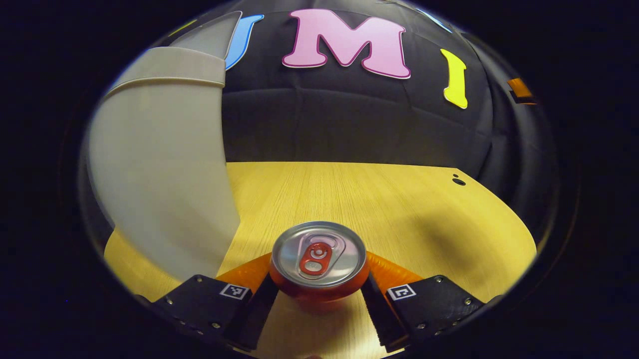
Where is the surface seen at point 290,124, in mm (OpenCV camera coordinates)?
(-83, -193, 425)

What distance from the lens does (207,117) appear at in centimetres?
14.8

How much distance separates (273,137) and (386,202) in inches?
14.67

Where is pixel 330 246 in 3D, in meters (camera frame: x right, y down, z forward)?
(0.008, 0.047, 0.099)

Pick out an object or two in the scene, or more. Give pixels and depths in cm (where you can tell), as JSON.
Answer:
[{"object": "orange pop can", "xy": [317, 259], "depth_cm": 9.1}, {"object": "wooden table", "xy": [380, 200], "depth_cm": 34.1}, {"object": "grey desktop bin", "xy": [159, 164]}]

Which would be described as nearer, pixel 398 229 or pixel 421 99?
pixel 398 229

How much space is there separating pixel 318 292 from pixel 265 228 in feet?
0.672

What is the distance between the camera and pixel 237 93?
0.340 m

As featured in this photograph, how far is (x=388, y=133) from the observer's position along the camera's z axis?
0.441m

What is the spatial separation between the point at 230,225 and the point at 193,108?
20.5 cm

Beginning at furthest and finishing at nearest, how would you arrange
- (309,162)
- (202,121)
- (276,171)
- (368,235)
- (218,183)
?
(309,162)
(276,171)
(368,235)
(218,183)
(202,121)

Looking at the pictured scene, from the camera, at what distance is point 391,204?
32.7cm

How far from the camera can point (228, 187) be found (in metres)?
0.228

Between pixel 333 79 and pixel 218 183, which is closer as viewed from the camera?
pixel 218 183

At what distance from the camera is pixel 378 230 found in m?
0.255

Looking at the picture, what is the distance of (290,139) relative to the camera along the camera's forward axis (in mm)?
457

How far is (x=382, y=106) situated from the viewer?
384 millimetres

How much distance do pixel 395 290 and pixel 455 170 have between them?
71.9 cm
